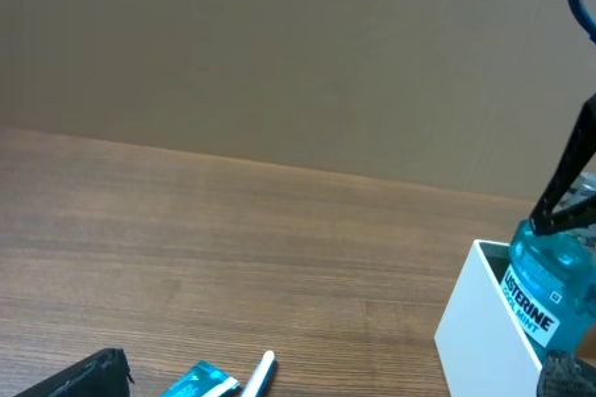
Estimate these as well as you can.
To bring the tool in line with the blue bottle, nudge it right.
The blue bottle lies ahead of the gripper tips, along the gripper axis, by 13.6 centimetres.
